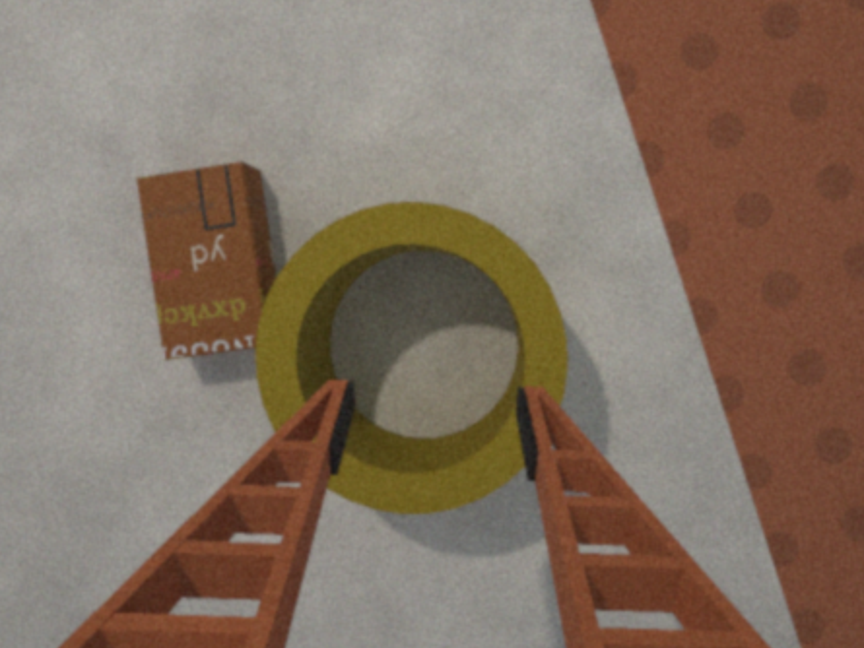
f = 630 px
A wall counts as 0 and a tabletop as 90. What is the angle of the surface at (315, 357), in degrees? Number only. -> 0
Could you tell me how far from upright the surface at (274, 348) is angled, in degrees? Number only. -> 90
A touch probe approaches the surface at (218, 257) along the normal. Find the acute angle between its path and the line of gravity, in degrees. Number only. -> 0
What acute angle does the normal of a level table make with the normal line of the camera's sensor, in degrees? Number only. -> 6
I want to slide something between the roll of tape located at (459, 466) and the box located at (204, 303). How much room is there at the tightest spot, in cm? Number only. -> 0.5
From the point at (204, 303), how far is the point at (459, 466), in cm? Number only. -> 11.4
